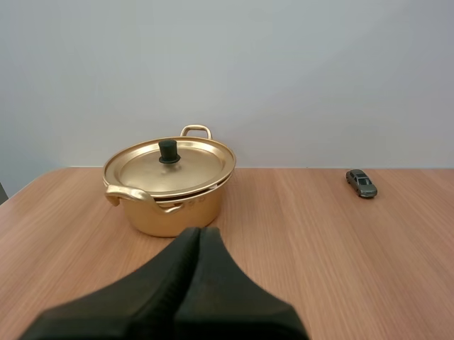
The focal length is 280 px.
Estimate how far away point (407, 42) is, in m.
0.404
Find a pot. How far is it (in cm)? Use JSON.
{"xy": [167, 182], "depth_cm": 31.4}
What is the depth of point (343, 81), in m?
0.432
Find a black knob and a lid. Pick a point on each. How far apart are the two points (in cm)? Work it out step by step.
Black knob: pixel (167, 145), depth ≈ 34.4 cm
Lid: pixel (174, 166), depth ≈ 34.6 cm
Gap in the image plane ≈ 2.8 cm
Depth gap = 34.6 - 34.4 = 0.2 cm
Straight-line distance = √(gap in the image plane² + depth gap²) = √(2.8² + 0.2²) = 2.8 cm
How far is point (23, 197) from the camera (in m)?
0.427
